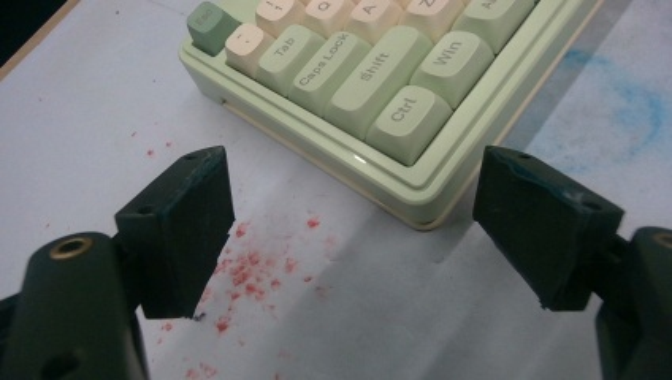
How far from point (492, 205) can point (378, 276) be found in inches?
1.72

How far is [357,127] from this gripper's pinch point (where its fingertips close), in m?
0.016

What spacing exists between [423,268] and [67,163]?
21.8 cm

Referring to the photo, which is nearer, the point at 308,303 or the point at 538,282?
the point at 538,282

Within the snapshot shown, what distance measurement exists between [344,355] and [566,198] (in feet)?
0.252

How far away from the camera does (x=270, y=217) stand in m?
0.139

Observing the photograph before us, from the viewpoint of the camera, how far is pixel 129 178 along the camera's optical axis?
0.593 feet

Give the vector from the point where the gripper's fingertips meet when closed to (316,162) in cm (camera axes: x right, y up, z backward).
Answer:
(-1.3, 0.7, -3.1)

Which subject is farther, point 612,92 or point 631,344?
point 612,92

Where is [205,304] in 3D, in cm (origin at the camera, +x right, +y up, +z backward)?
(-5.1, -4.4, -13.2)

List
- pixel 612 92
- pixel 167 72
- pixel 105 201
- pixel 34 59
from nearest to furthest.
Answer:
pixel 612 92, pixel 105 201, pixel 167 72, pixel 34 59

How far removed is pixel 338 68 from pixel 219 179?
0.056m

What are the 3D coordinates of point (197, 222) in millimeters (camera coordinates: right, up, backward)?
(-34, -8, -84)

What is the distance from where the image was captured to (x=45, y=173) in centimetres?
21.1

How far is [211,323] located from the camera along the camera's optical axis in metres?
0.128

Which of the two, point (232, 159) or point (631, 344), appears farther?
point (232, 159)

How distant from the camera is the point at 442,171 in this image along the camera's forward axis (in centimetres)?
10.1

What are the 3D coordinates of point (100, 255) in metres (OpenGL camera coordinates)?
(-0.046, -0.013, -0.066)

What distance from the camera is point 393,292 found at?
11.0 centimetres

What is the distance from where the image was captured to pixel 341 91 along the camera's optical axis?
0.113m

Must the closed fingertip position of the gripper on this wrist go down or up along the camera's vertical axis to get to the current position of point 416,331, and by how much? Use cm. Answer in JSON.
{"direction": "down", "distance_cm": 4.7}

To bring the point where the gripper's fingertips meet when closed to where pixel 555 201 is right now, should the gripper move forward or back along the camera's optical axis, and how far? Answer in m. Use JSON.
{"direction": "back", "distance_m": 0.036}

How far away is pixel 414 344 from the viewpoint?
4.02 inches

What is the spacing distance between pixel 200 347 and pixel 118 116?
15.7 cm

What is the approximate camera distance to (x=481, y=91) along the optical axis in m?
0.104

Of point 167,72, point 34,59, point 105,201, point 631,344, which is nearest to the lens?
point 631,344

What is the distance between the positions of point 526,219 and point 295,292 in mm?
78
